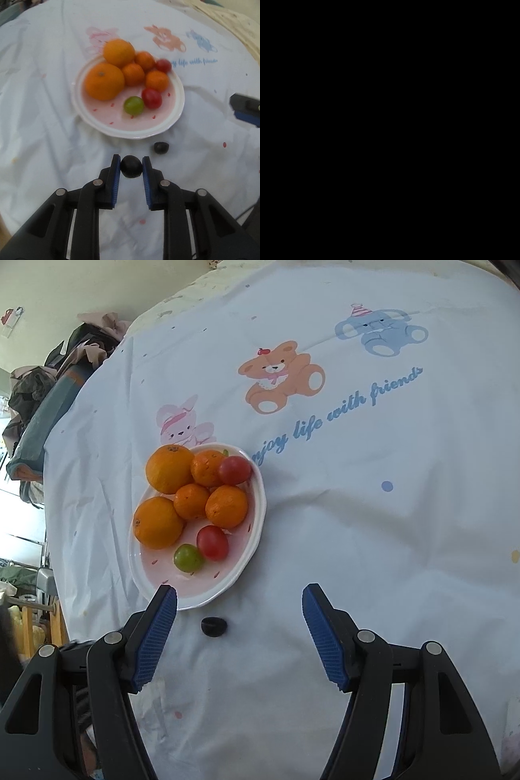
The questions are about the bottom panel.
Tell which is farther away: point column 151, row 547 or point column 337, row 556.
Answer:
Point column 151, row 547
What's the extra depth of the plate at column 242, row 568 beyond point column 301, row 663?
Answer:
Approx. 3.4 cm
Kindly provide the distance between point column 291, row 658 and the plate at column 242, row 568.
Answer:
Approx. 8.8 cm
